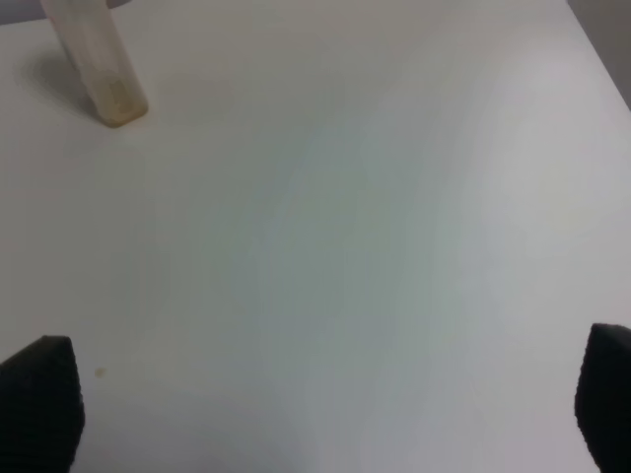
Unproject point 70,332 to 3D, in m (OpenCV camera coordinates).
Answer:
(-0.155, 0.059, 0.382)

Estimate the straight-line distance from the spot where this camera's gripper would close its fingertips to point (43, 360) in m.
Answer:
0.055

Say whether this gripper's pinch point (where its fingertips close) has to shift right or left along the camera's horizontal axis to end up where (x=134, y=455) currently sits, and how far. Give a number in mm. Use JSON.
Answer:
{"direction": "left", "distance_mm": 103}

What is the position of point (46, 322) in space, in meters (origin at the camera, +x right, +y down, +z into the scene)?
(-0.173, 0.053, 0.389)

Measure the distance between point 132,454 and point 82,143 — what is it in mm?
271

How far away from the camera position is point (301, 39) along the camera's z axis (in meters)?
0.557

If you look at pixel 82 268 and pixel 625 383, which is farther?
pixel 82 268

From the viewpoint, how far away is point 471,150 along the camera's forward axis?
1.490ft

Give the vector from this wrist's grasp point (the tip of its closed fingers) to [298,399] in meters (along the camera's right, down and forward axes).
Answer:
(-0.013, 0.061, 0.224)

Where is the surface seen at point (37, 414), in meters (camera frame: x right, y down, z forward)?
(-0.042, 0.026, 0.091)

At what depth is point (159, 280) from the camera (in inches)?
15.84

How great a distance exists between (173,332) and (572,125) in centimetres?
33.4

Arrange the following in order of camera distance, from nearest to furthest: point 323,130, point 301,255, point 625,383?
point 625,383 < point 301,255 < point 323,130

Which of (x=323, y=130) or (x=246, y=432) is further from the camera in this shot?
(x=323, y=130)

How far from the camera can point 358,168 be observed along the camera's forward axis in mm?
451

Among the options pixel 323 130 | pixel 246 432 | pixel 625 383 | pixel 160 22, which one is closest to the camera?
pixel 625 383

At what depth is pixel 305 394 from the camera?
1.132ft

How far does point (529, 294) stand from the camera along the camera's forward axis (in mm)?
375

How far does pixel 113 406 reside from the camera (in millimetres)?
347

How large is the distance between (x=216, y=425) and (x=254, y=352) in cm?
4.8

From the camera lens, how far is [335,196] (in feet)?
1.431

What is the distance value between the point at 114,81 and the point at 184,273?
18.0 centimetres

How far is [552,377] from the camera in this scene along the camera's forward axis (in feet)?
1.112

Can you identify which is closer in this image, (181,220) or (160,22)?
(181,220)

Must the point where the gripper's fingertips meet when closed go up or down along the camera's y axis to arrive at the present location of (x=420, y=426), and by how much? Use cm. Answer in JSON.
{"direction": "down", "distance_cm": 7.2}

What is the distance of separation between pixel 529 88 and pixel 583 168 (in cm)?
9.4

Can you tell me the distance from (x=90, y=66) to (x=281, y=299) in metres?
0.240
